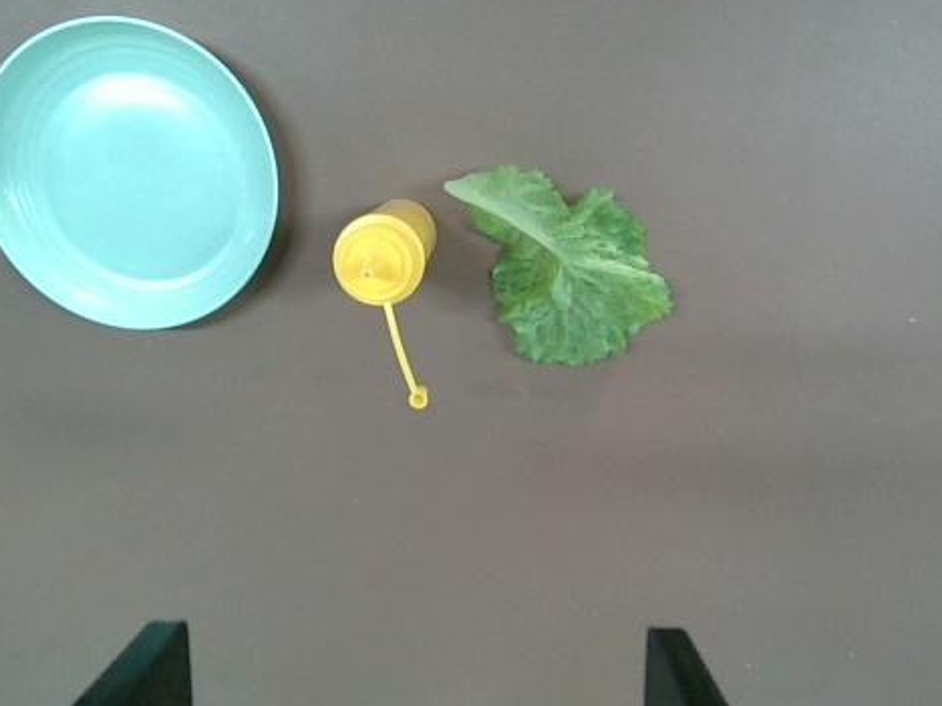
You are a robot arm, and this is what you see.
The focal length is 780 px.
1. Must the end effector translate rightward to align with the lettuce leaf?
Yes.
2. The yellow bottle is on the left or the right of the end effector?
Left.
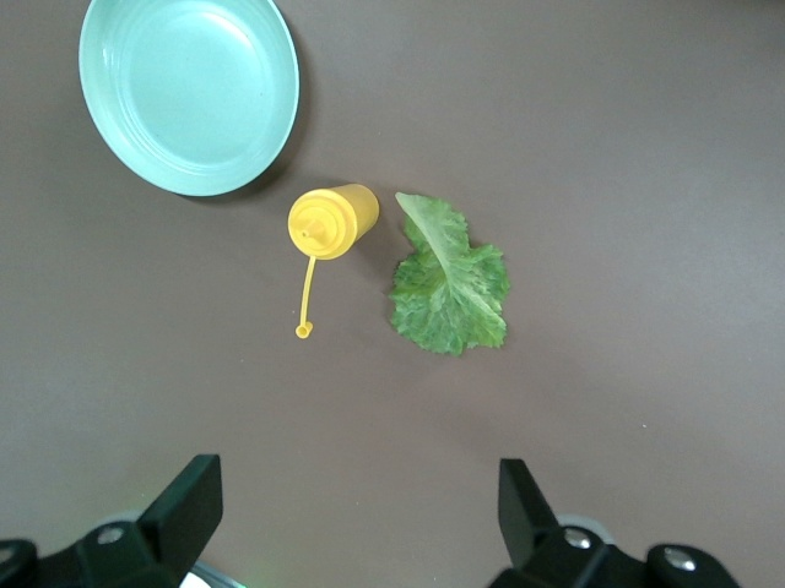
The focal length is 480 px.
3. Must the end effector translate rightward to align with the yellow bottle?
No.
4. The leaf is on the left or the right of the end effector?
Right.
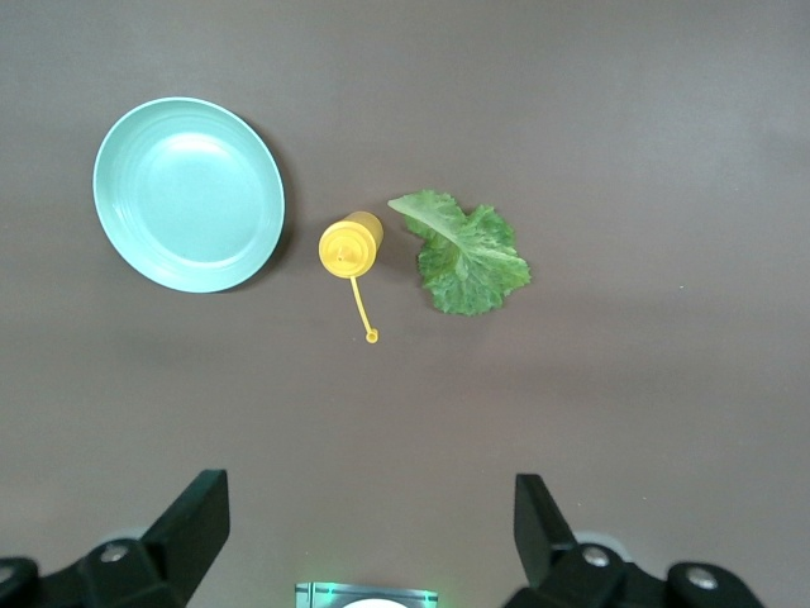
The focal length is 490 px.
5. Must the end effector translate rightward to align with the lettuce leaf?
Yes.
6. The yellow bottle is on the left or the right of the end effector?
Left.
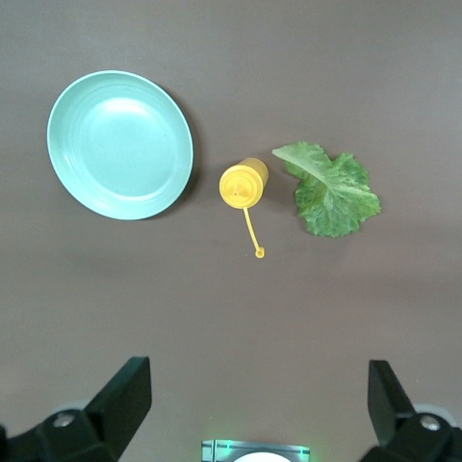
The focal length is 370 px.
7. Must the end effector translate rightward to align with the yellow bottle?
No.
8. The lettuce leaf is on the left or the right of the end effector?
Right.
